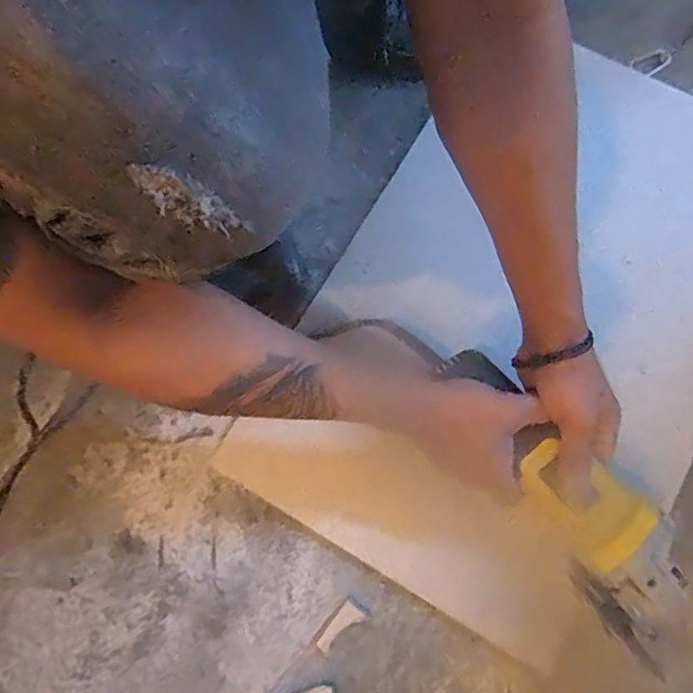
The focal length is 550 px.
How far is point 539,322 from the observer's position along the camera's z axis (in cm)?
40.7

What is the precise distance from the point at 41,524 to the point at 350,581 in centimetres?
29.9

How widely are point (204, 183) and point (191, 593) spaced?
0.451 m

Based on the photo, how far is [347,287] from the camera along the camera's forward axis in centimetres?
57.9

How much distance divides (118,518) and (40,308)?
12.53 inches

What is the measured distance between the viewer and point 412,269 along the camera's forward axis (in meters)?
0.572

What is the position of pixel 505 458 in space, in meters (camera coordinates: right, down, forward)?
(0.132, 0.090, 0.436)

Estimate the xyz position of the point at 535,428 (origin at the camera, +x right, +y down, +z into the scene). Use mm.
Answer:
(154, 64, 426)

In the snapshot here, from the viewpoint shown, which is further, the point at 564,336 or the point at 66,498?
the point at 66,498

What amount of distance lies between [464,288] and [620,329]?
16.4 centimetres

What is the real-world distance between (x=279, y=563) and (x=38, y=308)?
0.333 metres

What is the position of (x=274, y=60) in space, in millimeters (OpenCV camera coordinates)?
(-22, -96, 186)

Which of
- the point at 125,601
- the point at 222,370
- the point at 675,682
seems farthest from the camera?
the point at 125,601

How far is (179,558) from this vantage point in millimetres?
541

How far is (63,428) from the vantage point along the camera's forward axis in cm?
58.7

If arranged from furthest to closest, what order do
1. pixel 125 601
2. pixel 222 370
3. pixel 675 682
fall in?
pixel 125 601 → pixel 675 682 → pixel 222 370

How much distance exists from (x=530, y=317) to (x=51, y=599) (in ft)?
1.638

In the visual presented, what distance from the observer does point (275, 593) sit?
0.523 metres

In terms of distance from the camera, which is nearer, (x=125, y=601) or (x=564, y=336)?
(x=564, y=336)

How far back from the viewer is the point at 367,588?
0.506 metres

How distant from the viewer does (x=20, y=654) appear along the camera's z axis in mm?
536

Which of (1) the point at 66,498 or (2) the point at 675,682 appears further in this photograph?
(1) the point at 66,498

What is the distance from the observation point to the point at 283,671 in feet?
1.652
